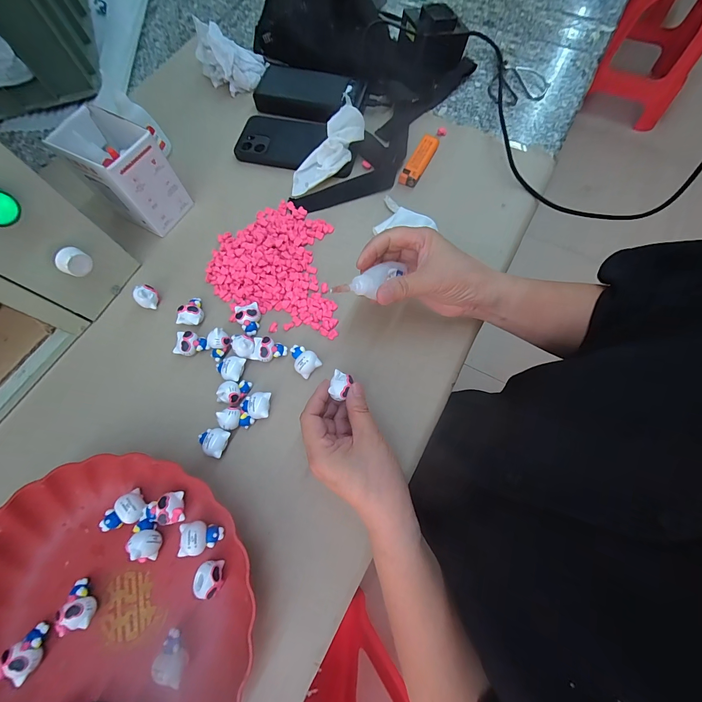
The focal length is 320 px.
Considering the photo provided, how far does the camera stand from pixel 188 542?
0.883ft

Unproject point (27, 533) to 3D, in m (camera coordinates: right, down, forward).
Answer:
(-0.284, 0.160, 0.280)

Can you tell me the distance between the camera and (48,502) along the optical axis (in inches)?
11.09

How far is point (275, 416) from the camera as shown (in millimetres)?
320

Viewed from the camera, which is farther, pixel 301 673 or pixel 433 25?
pixel 433 25

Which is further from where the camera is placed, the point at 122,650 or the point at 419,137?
the point at 419,137

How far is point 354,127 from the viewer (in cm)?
39.5

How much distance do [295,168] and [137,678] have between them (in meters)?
0.54

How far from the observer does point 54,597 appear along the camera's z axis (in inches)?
11.19

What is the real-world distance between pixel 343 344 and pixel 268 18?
532 mm

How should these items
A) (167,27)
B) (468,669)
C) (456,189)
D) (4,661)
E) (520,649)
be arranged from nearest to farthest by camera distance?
(520,649) → (468,669) → (4,661) → (456,189) → (167,27)

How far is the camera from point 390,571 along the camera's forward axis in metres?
0.24

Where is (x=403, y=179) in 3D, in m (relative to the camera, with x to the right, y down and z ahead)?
(0.068, -0.222, 0.412)

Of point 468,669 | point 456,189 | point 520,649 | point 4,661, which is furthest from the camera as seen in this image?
point 456,189

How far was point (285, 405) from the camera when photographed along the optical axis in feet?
1.06

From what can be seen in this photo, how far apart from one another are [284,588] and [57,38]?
28.92 inches

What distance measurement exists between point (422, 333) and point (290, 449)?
0.18m

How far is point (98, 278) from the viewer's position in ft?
1.16

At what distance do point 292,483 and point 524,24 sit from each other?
0.79m

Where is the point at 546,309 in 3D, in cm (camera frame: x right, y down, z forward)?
(18.7, -4.0, 30.7)

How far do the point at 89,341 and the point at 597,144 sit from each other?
1.96m

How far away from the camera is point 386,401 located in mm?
330

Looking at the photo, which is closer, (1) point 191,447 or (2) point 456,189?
(1) point 191,447
